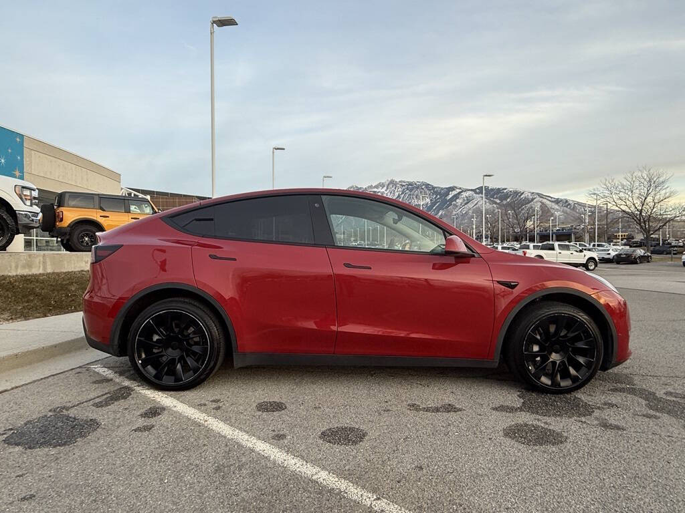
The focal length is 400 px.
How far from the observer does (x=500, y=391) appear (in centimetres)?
335

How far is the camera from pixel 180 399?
320 cm

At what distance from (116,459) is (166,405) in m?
0.78

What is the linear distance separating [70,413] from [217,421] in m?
1.16

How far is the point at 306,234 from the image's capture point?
3.40 m

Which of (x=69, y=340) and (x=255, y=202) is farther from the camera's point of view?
(x=69, y=340)

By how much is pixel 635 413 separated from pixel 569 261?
28117 millimetres

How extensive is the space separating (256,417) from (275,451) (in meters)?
0.53

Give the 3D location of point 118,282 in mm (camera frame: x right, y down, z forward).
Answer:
(-1886, 222, 3361)

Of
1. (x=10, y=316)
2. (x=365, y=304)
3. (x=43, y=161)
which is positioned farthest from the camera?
(x=43, y=161)

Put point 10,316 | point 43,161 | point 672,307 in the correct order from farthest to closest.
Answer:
1. point 43,161
2. point 672,307
3. point 10,316

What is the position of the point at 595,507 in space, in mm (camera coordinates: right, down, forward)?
(1174, 1170, 1858)

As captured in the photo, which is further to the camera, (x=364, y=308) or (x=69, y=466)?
(x=364, y=308)

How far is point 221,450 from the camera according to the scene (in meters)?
2.40

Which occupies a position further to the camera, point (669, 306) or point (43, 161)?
point (43, 161)

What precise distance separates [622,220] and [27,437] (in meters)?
84.6

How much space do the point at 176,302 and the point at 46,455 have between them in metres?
1.29

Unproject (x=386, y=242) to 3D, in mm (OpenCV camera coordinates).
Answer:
(372, -116, 3393)

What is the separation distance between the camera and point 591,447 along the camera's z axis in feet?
7.96

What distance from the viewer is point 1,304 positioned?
671 cm

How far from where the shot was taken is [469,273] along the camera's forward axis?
3.24 m

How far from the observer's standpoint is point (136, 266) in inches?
132

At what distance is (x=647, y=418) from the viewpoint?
2.82m
